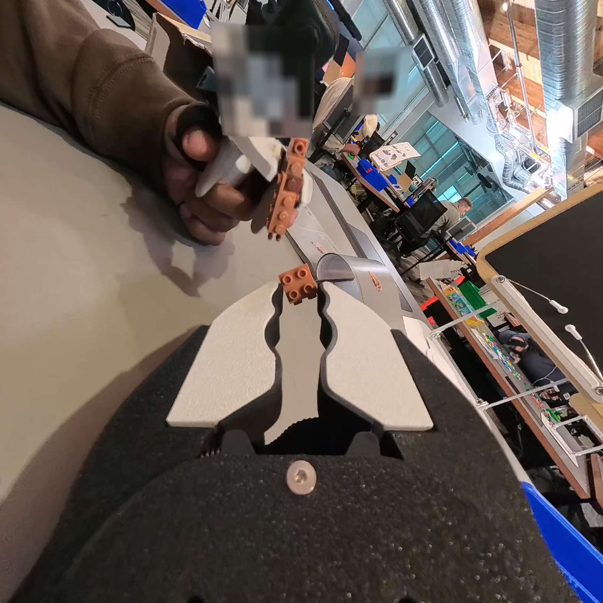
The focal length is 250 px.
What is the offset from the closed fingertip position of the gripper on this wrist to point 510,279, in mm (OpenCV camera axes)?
(356, -29, 287)

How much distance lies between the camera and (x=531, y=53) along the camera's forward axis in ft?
12.540

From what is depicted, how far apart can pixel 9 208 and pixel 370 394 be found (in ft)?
0.761

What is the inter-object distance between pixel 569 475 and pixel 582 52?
382.0cm

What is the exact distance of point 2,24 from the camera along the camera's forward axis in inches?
6.98

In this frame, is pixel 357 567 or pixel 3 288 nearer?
pixel 357 567

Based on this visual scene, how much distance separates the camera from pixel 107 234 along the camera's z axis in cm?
18.8

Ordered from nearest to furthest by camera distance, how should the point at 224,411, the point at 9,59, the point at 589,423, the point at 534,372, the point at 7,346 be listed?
1. the point at 224,411
2. the point at 7,346
3. the point at 9,59
4. the point at 589,423
5. the point at 534,372

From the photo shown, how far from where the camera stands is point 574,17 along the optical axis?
2.200m

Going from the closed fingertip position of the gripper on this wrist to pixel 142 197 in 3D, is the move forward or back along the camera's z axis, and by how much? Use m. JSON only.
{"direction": "forward", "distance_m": 0.088}

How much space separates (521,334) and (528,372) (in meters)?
0.293

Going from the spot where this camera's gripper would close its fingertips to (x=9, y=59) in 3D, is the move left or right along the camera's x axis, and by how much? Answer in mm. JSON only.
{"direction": "left", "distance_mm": 213}

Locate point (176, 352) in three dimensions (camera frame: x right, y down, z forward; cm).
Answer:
(-4.1, 1.7, 8.3)

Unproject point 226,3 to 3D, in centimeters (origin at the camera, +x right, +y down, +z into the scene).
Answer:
(-43.0, -172.0, 145.9)

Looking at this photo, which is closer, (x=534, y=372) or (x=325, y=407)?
(x=325, y=407)

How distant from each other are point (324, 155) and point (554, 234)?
212.4cm

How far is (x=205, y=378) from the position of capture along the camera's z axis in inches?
2.92

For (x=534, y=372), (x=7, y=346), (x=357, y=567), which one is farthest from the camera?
(x=534, y=372)

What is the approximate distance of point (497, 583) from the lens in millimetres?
39

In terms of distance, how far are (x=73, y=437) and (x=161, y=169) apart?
218 millimetres

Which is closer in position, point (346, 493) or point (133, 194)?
point (346, 493)

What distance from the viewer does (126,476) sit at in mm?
53

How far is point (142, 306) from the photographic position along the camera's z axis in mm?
174

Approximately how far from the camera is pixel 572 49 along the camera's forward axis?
2426 millimetres

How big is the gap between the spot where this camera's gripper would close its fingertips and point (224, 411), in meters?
0.089

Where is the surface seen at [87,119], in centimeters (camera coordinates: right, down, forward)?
(-17.6, -15.0, 20.7)
